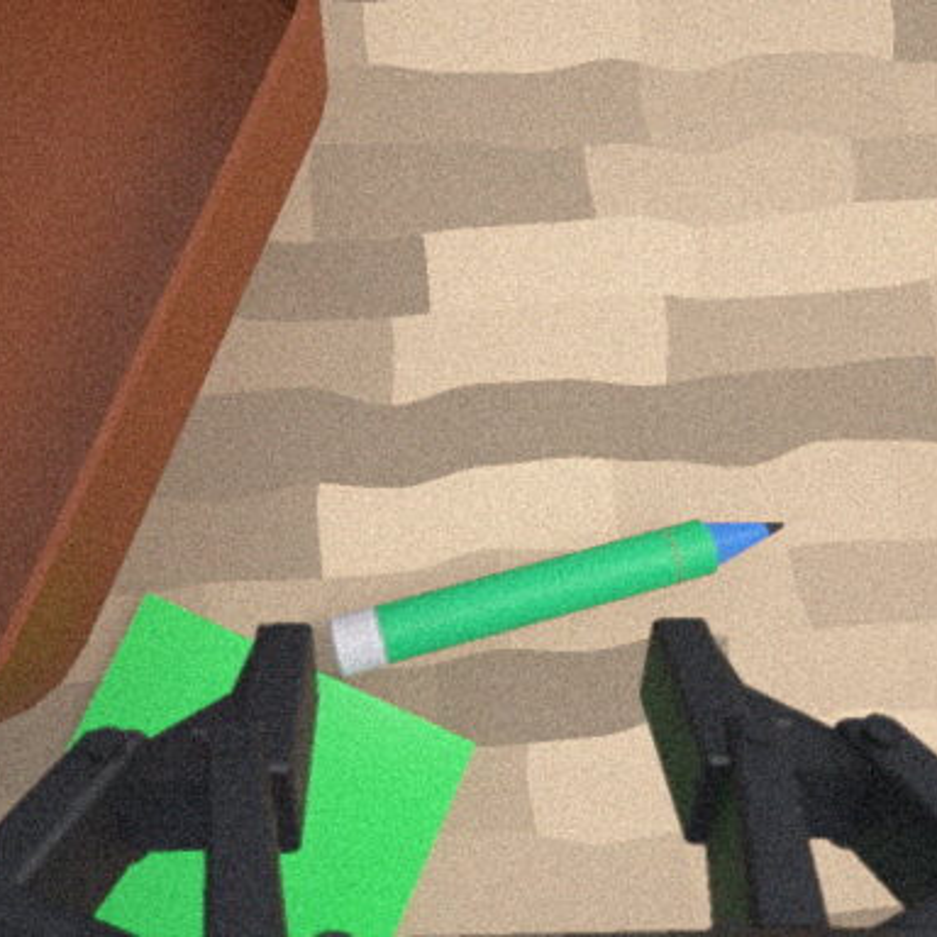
(1) Is the bin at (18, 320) located at the right of the gripper, in this picture? Answer yes or no.
Solution: no
(2) need to line the fingers up with the tile, which way, left or right?
Solution: left
(3) quick one: wrist camera frame, up or down for the fingers to point at the surface at (413, 845)
Solution: down
(4) Which way should you move, and how far in each direction, so you point directly at the surface at (869, 904)?
Solution: right by 124 millimeters, down by 153 millimeters
(5) Should the TCP slide left or right to align with the marker?
Solution: right
(6) What advance is still needed to bring the fingertips level with the bin?
Solution: 159 millimeters
